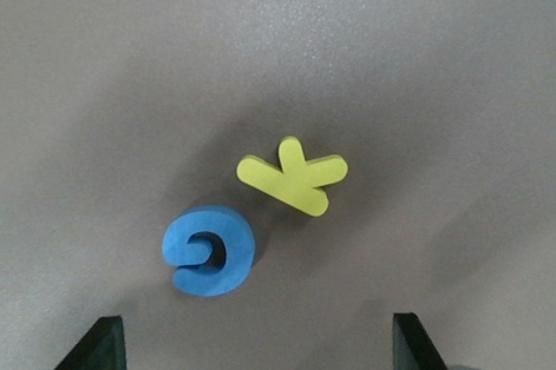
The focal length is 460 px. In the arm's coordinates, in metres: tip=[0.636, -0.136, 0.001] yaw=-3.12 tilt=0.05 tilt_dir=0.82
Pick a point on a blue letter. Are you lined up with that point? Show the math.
Blue letter: at (185, 248)
Going straight down, the gripper lands at: (260, 314)
Error right in the image ≈ -0.024 m
Error up in the image ≈ 0.029 m
Image right, in the arm's axes = (cos(yaw), sin(yaw)) = (cos(-3.12), sin(-3.12)) = (-1.000, -0.022)
Image up, in the arm's axes = (-sin(yaw), cos(yaw)) = (0.022, -1.000)
Move = error right × image right + error up × image up = -0.024 × (-1.000, -0.022) + 0.029 × (0.022, -1.000) = (0.025, -0.028) m
New position = tip + move = (0.636, -0.136) + (0.025, -0.028) = (0.661, -0.164) m
Length of the move = √(0.025² + (-0.028)²) = 0.038 m
Lined up (within 0.02 m)? 0.038 ≥ 0.02, so no
